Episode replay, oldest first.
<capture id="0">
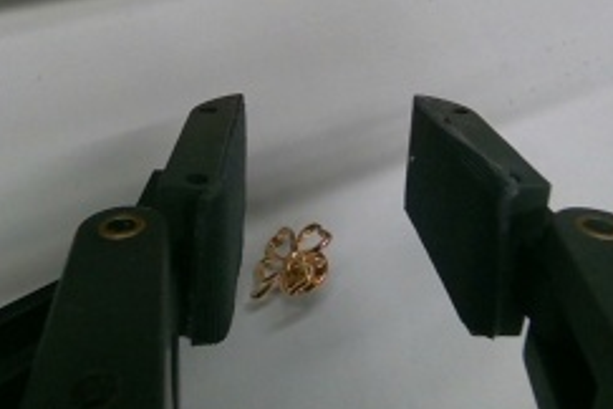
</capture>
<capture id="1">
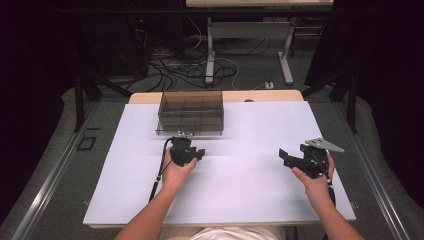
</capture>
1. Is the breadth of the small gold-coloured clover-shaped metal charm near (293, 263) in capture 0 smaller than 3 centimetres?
Yes.
